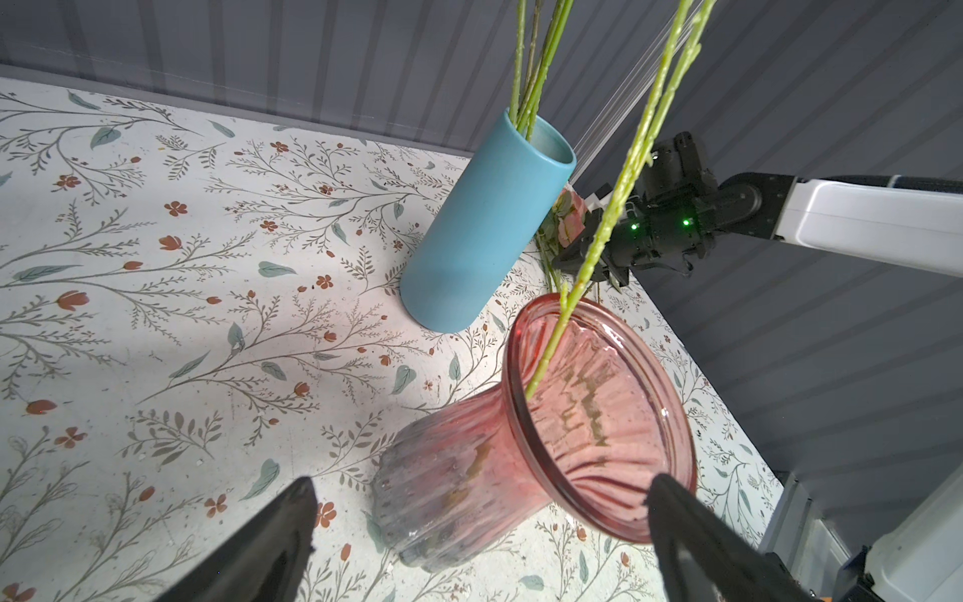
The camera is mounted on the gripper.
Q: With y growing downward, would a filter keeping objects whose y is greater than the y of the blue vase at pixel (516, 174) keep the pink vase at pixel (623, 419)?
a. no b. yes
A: b.
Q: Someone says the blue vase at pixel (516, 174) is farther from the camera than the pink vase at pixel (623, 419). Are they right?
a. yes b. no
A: a.
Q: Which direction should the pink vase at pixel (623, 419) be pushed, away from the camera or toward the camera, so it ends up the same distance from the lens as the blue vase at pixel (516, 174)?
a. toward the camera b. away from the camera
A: b.
